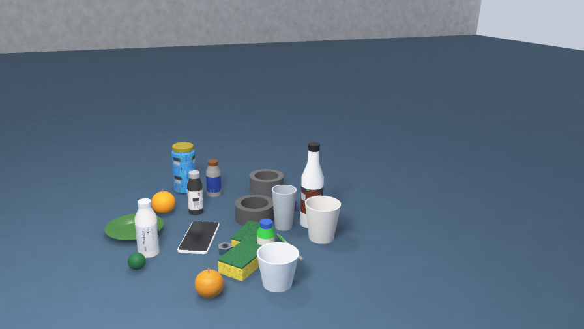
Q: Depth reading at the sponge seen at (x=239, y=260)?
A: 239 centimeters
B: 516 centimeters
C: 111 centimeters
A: C: 111 centimeters
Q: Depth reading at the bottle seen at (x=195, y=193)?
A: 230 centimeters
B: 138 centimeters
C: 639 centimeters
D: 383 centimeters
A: B: 138 centimeters
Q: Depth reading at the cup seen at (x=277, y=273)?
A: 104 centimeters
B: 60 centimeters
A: A: 104 centimeters
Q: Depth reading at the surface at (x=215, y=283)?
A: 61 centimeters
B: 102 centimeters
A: B: 102 centimeters
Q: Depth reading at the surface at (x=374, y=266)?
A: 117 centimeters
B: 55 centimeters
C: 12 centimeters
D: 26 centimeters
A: A: 117 centimeters
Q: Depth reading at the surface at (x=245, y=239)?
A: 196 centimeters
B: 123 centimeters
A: B: 123 centimeters
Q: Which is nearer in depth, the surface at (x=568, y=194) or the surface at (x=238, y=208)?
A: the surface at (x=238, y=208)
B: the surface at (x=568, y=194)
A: A: the surface at (x=238, y=208)
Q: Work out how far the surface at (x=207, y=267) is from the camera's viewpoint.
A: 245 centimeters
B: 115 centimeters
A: B: 115 centimeters
